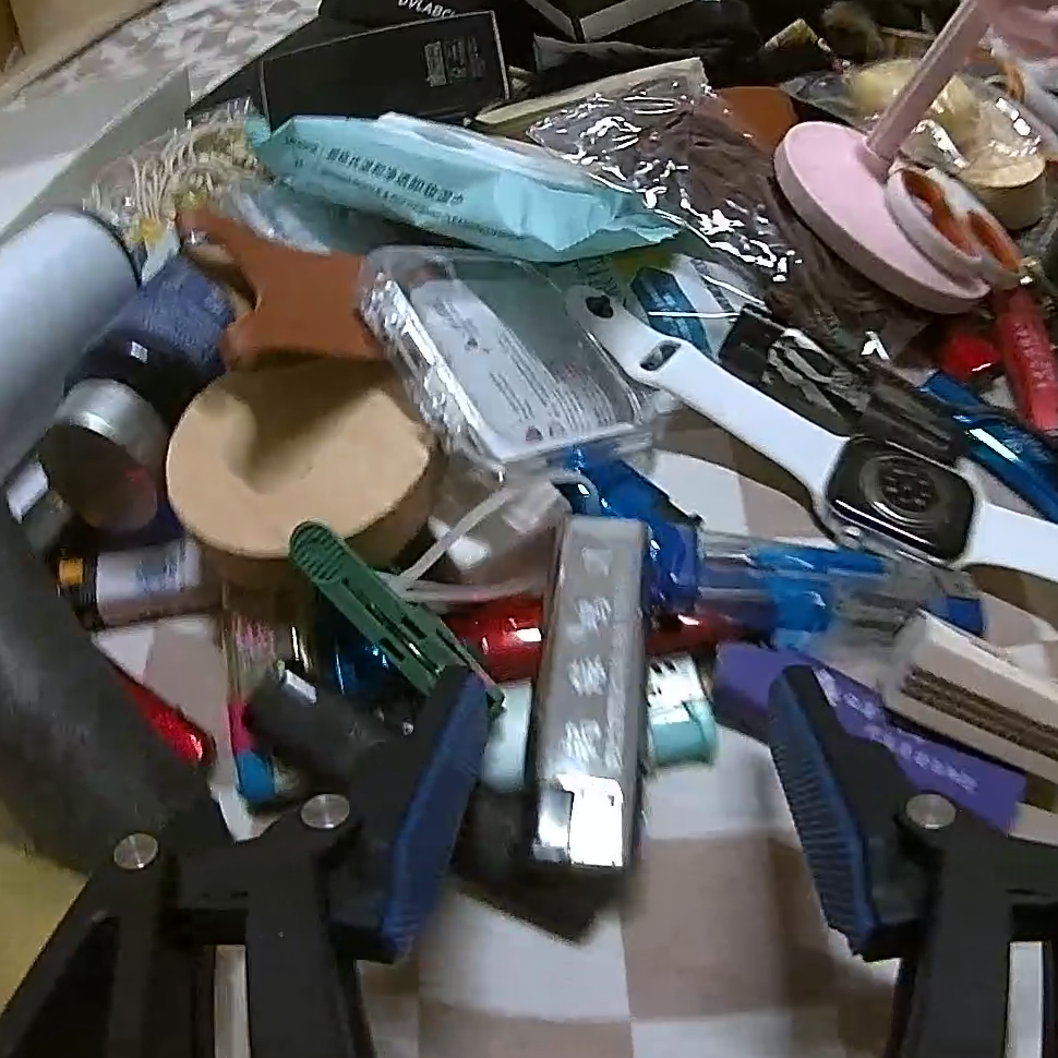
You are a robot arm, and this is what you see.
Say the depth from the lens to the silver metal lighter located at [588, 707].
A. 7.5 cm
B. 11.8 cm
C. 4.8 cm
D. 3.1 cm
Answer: B. 11.8 cm
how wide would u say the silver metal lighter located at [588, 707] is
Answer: 2.0 cm
